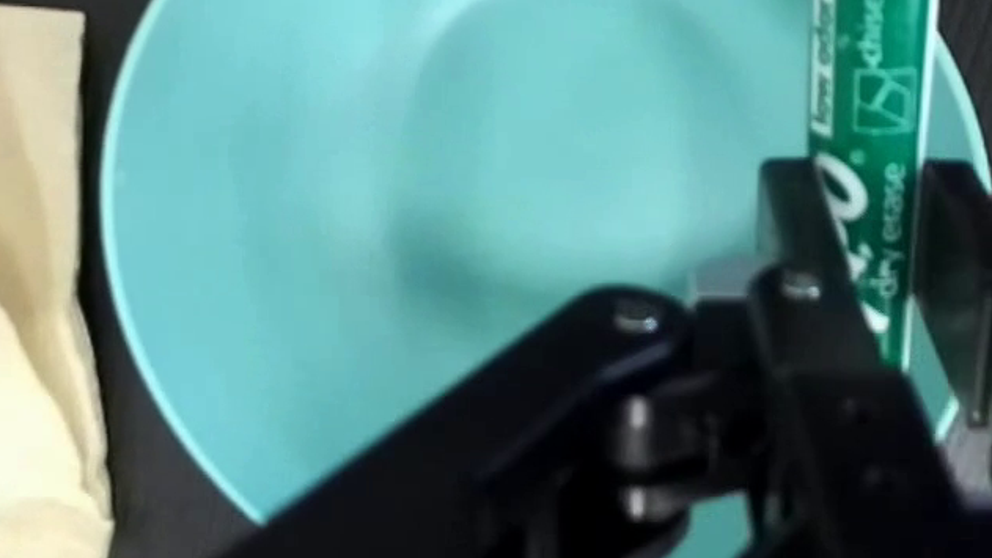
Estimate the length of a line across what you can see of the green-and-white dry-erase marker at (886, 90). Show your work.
Actual size ≈ 1.7 cm
Opposite edges: (812, 85), (929, 94)
Size in the image = √((929 - 812)² + (94 - 85)²) = 117 px
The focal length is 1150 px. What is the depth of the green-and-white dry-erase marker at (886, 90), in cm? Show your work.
Depth = focal length · actual size / size in the image = 1150 · 1.7 / 117 = 16.7 cm
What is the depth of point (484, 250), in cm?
30.3
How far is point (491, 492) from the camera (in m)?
0.094
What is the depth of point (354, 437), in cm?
26.7
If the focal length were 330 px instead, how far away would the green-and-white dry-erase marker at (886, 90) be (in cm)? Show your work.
Depth = focal length · actual size / size in the image = 330 · 1.7 / 117 = 4.8 cm
